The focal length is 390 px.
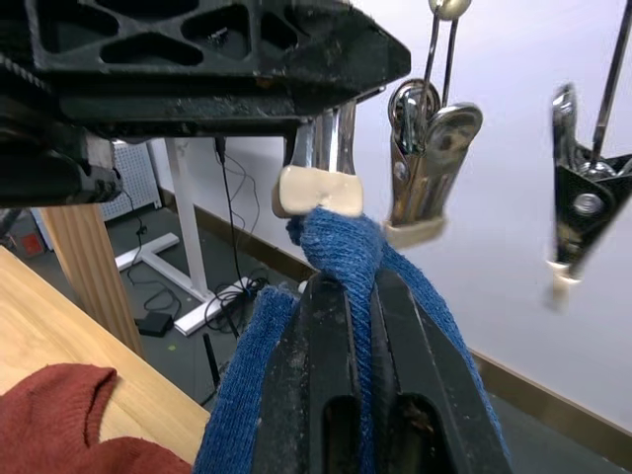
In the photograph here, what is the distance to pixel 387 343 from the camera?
0.068 meters

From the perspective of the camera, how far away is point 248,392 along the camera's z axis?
9.7cm

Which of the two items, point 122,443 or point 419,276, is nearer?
point 419,276

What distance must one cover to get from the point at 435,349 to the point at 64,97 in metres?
0.087

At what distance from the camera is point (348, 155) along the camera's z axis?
10.0 cm

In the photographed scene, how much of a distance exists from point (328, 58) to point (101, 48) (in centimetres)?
4.4

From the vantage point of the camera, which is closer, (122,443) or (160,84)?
(160,84)

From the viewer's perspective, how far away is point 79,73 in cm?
7.2

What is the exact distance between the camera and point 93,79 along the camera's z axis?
0.243 ft

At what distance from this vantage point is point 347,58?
8.4cm

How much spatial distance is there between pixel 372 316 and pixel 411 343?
0.037 ft

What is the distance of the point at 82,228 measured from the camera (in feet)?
1.348

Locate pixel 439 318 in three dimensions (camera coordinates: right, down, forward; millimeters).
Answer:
(28, 20, 89)

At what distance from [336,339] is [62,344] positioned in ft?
1.232

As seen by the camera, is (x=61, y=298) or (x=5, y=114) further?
(x=61, y=298)

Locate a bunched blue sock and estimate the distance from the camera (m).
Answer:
(341, 242), 0.086 m

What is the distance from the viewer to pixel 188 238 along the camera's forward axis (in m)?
1.168

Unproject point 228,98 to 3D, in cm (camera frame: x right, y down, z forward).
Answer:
(-1.9, -2.9, 8.3)
